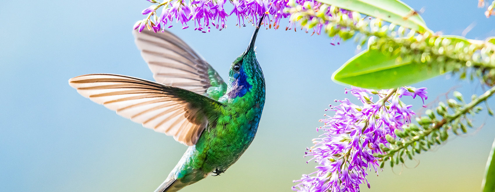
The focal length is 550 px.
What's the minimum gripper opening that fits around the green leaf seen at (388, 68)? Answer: ~1.9 cm
